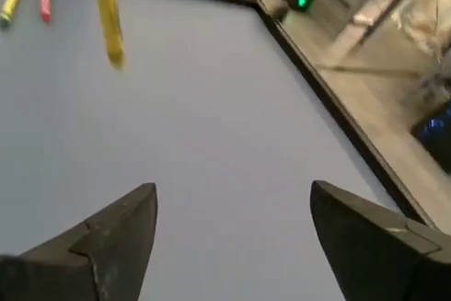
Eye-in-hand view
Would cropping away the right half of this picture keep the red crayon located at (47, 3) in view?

yes

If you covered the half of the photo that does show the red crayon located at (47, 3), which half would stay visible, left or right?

right

